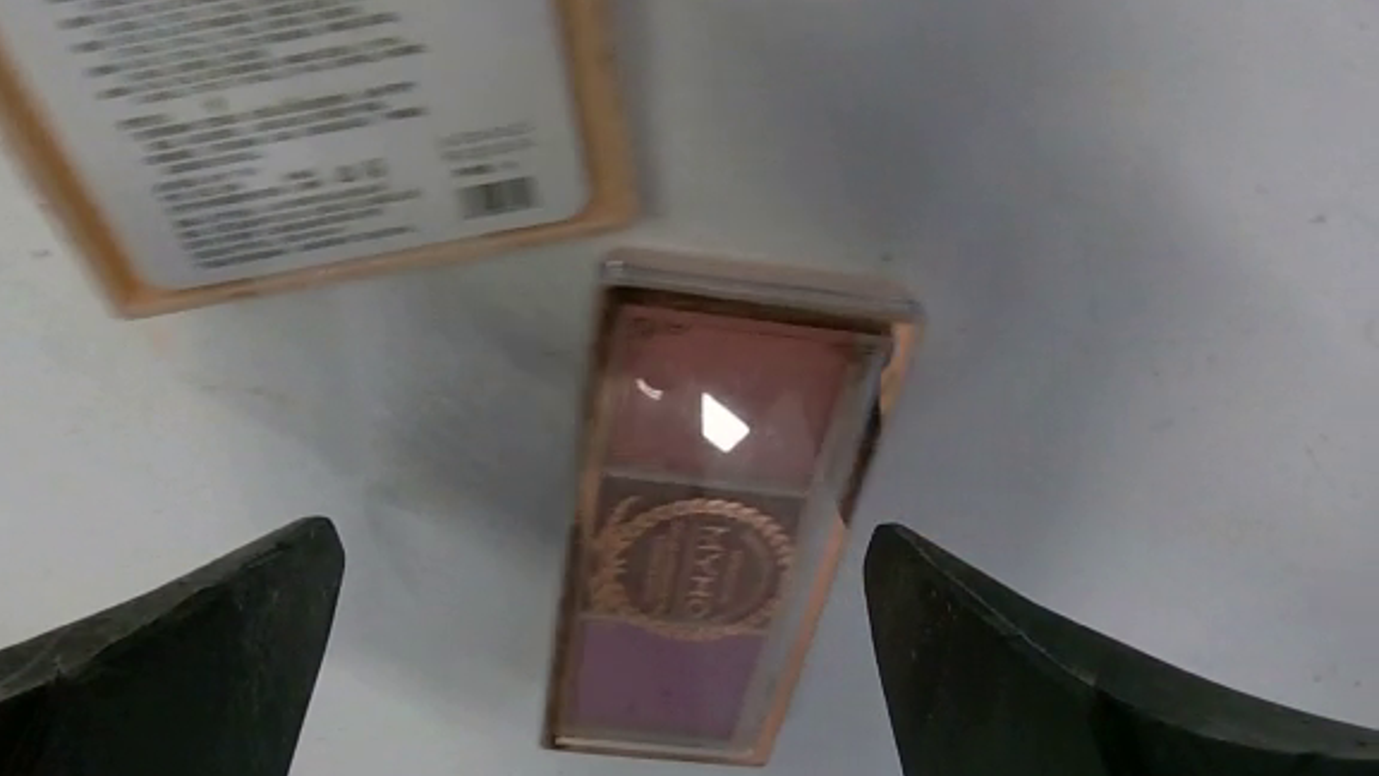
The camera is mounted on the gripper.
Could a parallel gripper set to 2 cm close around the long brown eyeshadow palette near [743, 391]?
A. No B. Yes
A
